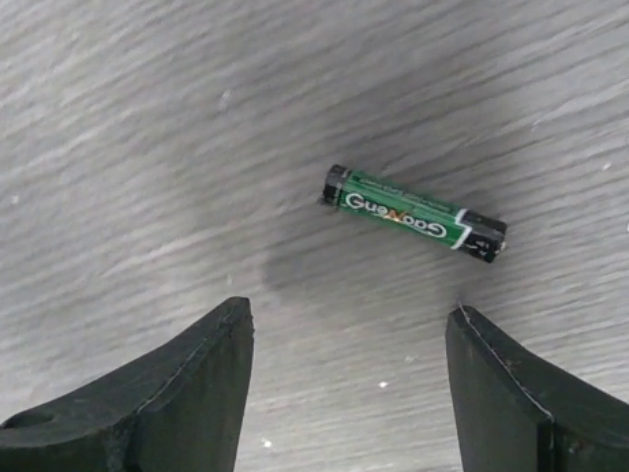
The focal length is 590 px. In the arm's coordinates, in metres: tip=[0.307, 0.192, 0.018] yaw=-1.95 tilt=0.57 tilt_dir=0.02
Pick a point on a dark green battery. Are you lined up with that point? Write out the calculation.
Dark green battery: at (363, 195)
Going straight down, the gripper lands at: (356, 307)
Offset right in the image ≈ 0.004 m
Offset up in the image ≈ 0.032 m
Image right, in the arm's axes = (cos(yaw), sin(yaw)) = (cos(-1.95), sin(-1.95)) = (-0.370, -0.929)
Image up, in the arm's axes = (-sin(yaw), cos(yaw)) = (0.929, -0.370)
Move = offset right × image right + offset up × image up = 0.004 × (-0.370, -0.929) + 0.032 × (0.929, -0.370) = (0.028, -0.016) m
New position = tip + move = (0.307, 0.192) + (0.028, -0.016) = (0.335, 0.176) m
Length of the move = √(0.028² + (-0.016)²) = 0.032 m
Lined up (within 0.02 m)? 0.032 ≥ 0.02, so no
